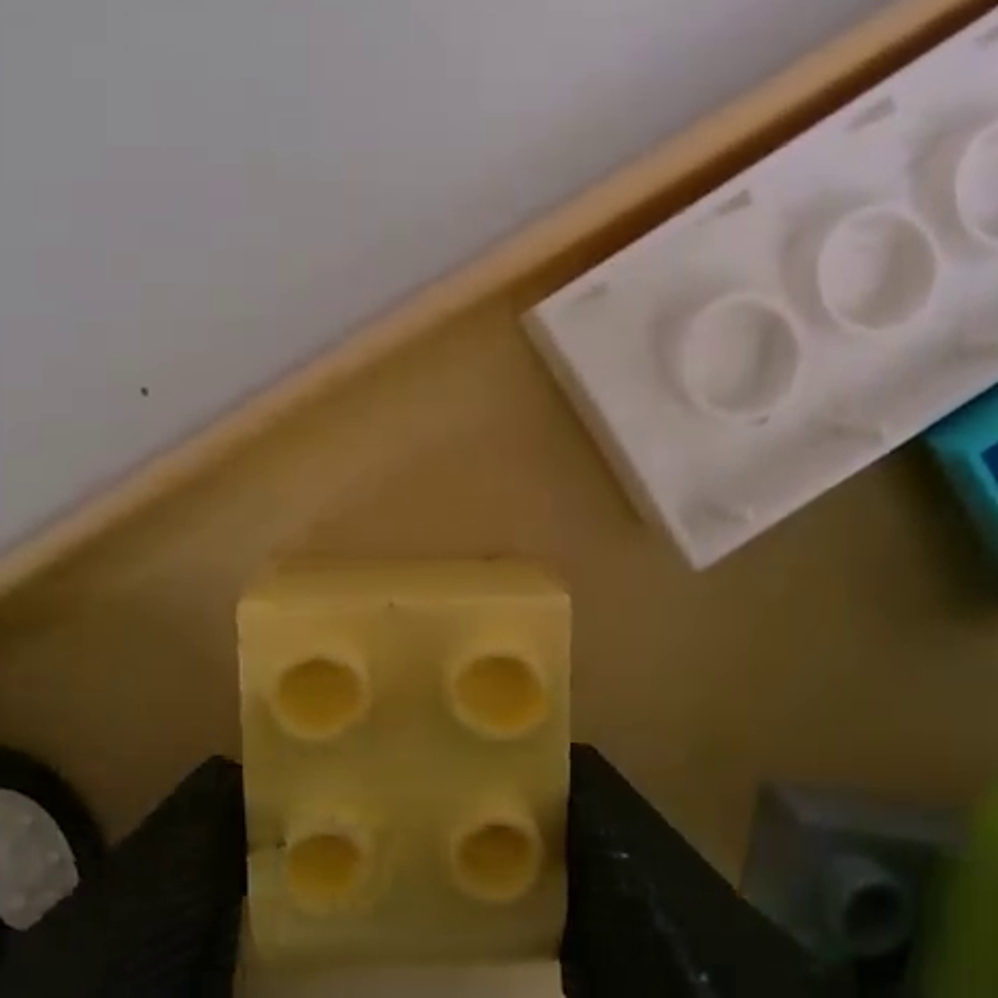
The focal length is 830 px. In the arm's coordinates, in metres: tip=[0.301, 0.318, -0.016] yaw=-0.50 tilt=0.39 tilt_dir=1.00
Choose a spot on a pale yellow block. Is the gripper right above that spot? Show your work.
Pale yellow block: at (405, 684)
Spot straight below the gripper: (401, 796)
Offset right in the image ≈ 0.001 m
Offset up in the image ≈ 0.017 m
Image right, in the arm's axes = (cos(yaw), sin(yaw)) = (cos(-0.50), sin(-0.50)) = (0.878, -0.479)
Image up, in the arm's axes = (-sin(yaw), cos(yaw)) = (0.479, 0.878)
Move = offset right * image right + offset up * image up = 0.001 * (0.878, -0.479) + 0.017 * (0.479, 0.878) = (0.009, 0.014) m
Goal = tip + move = (0.301, 0.318) + (0.009, 0.014) = (0.310, 0.332) m
Length of the move = sqrt(0.009^2 + 0.014^2) = 0.017 m
Lined up (within 0.02 m)? 0.017 < 0.02, so yes
